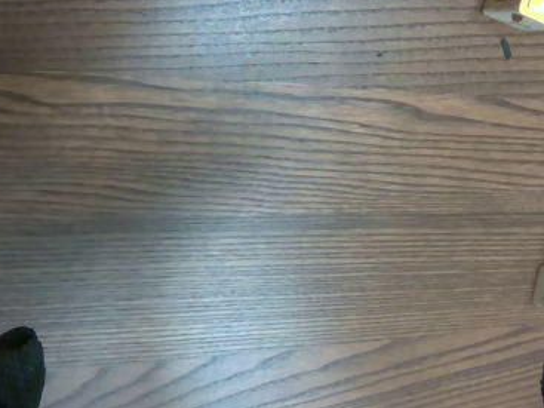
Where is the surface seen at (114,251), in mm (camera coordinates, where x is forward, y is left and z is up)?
(258, 83, -25)

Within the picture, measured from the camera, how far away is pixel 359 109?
260 millimetres

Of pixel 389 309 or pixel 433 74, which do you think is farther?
pixel 389 309

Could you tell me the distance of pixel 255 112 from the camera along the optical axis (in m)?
0.25

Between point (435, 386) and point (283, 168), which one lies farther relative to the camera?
point (435, 386)

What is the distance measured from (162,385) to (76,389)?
0.05 meters

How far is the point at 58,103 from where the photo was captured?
0.741ft

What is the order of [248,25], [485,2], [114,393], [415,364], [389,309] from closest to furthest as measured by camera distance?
[248,25] < [485,2] < [114,393] < [389,309] < [415,364]

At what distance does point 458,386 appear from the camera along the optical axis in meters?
0.35

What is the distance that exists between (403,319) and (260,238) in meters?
0.12

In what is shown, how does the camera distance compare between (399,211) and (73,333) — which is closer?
(73,333)

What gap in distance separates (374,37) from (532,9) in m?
0.08

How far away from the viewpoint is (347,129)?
0.26 metres

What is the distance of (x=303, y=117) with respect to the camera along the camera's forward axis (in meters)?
0.26

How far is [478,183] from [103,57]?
0.23 metres

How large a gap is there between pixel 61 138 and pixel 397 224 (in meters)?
0.19

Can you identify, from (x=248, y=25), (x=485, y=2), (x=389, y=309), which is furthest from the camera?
(x=389, y=309)

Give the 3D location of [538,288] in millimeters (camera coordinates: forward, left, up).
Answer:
(334, -188, -59)

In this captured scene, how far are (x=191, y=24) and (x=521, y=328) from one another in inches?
12.09

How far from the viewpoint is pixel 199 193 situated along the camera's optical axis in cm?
25.7

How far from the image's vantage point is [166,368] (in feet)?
0.95

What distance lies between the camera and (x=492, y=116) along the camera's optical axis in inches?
11.06

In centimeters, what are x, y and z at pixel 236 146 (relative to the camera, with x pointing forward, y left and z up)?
(25.2, 1.8, 3.0)
